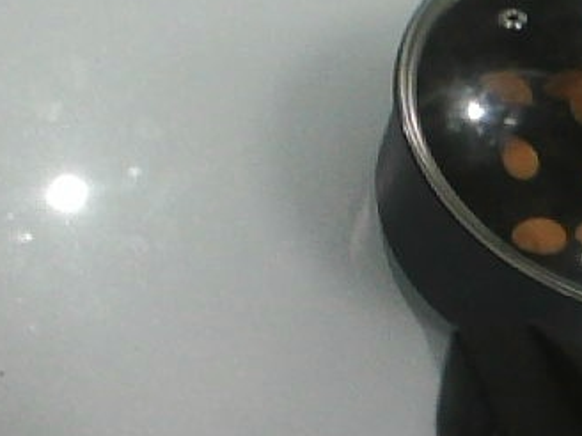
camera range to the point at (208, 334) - 15.1 in.
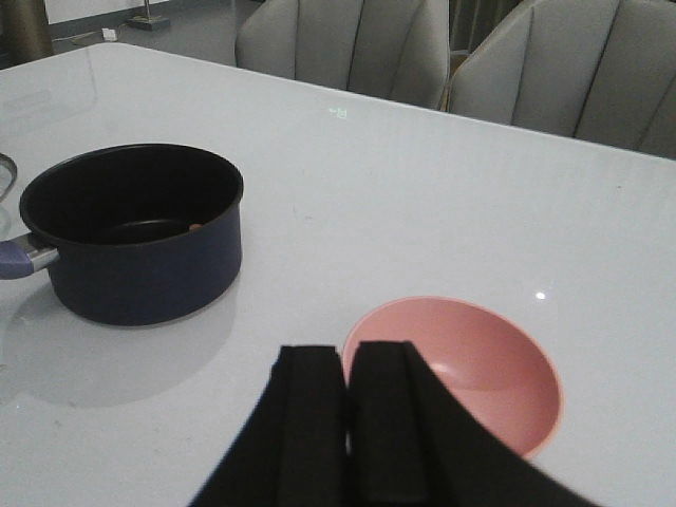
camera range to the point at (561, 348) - 16.8 in.
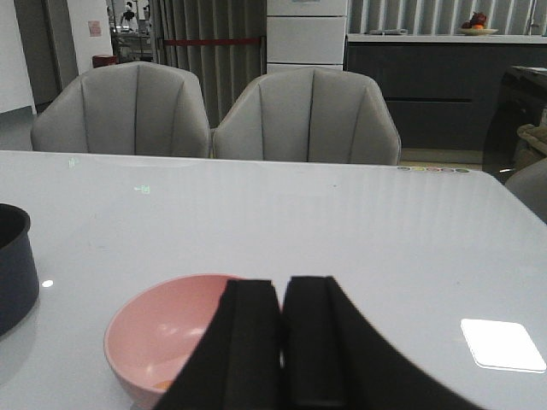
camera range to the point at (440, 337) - 15.7 in.
